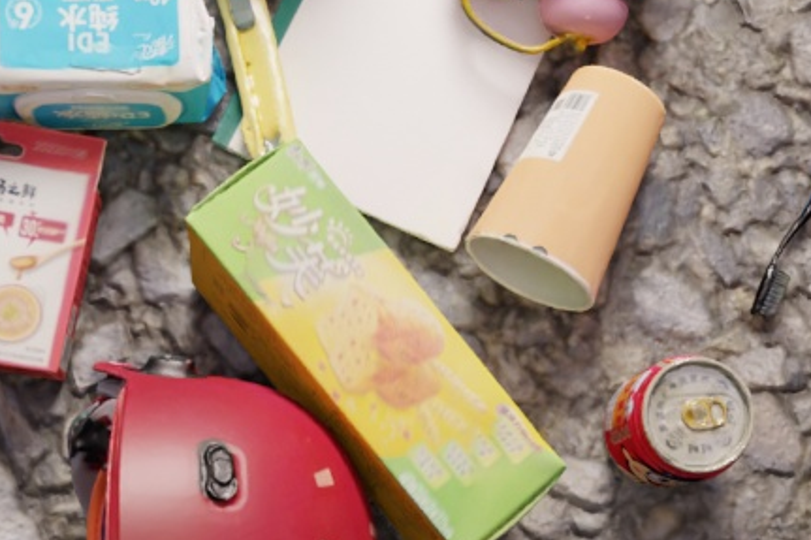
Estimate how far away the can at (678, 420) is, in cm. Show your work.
Edges: (606, 420), (752, 420)
Physical size ≈ 7.8 cm
Apparent size = 752 - 606 = 146 px
Focal length ≈ 1730 px
Depth = focal length · physical size / apparent size = 1730 · 7.8 / 146 = 92.4 cm
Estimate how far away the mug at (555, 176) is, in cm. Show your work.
Edges: (628, 74), (518, 296)
Physical size ≈ 13.8 cm
Apparent size = √((628 - 518)² + (296 - 74)²) = 248 px
Depth = focal length · physical size / apparent size = 1730 · 13.8 / 248 = 96.3 cm
